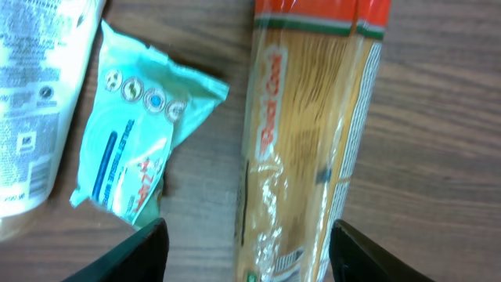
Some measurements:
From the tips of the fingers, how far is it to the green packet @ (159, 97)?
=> roughly 0.09 m
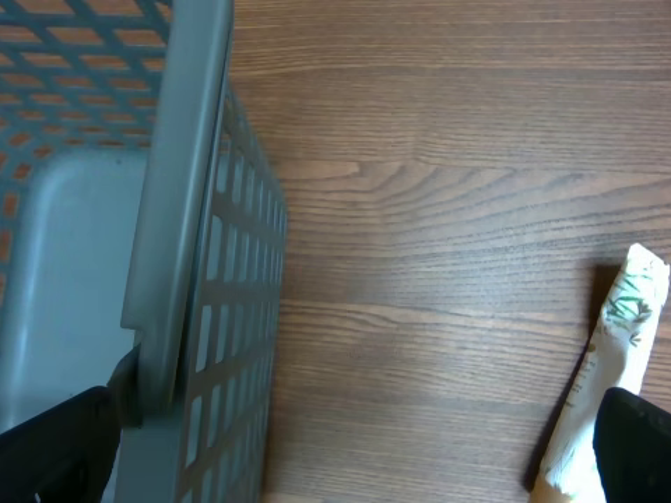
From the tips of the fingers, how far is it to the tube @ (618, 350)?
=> roughly 0.31 m
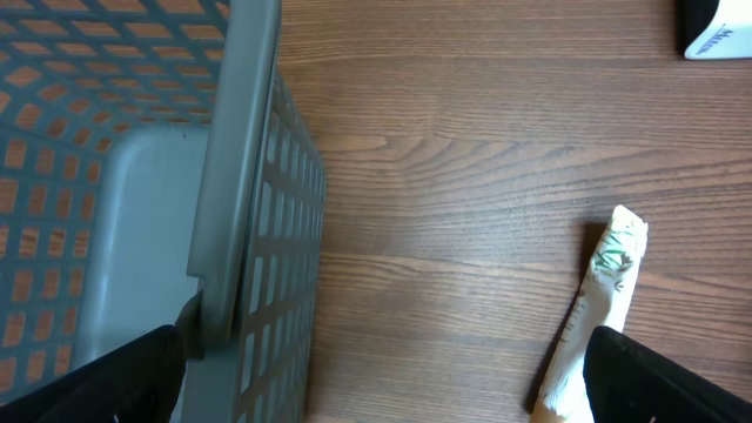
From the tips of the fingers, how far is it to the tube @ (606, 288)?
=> roughly 0.30 m
